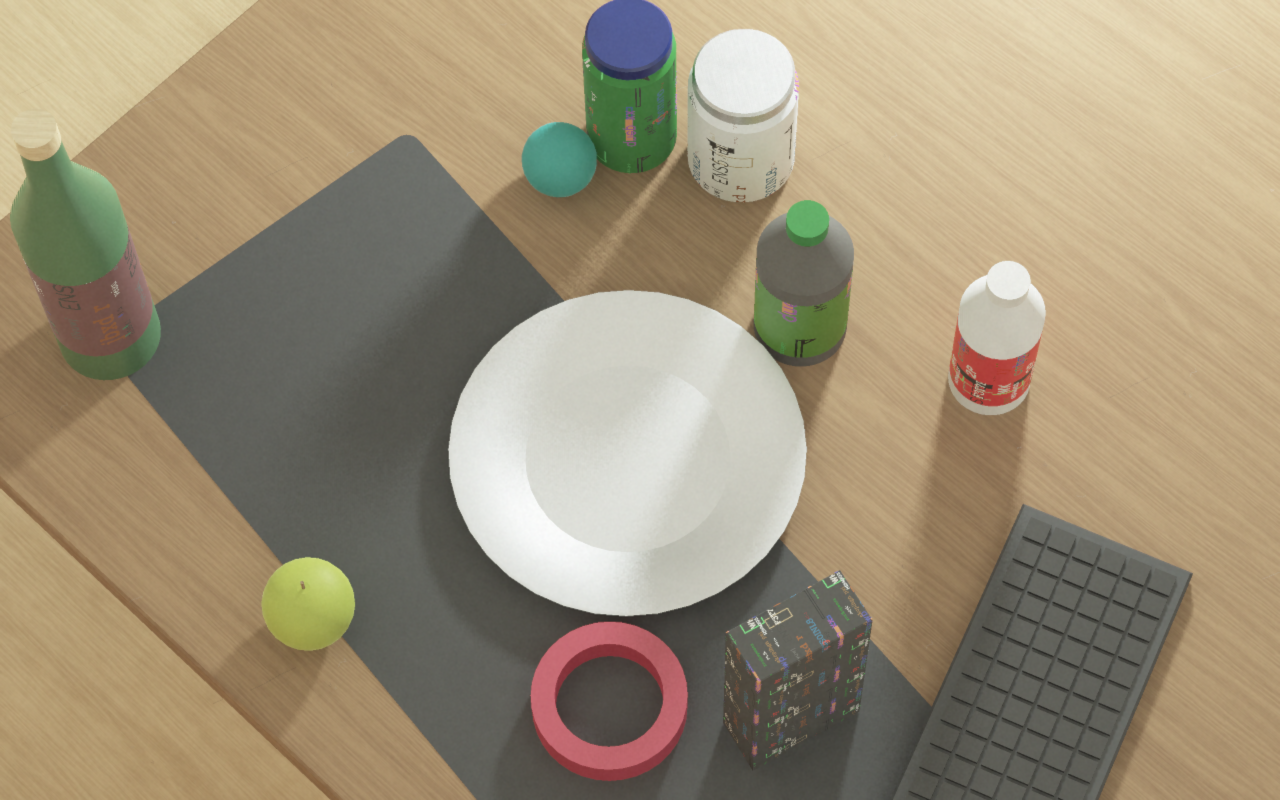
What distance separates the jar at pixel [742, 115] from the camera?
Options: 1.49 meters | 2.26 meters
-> 2.26 meters
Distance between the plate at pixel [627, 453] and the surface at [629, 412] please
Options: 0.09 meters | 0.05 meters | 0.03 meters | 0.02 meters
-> 0.03 meters
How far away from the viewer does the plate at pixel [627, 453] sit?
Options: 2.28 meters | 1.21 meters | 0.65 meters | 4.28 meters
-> 2.28 meters
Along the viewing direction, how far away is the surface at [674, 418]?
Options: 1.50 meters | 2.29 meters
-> 2.29 meters
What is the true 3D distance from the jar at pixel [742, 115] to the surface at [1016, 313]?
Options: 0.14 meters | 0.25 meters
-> 0.25 meters
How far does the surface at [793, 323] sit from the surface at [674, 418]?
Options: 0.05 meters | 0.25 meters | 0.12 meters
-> 0.12 meters
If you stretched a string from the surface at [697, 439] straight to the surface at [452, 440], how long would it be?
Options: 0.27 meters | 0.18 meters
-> 0.18 meters
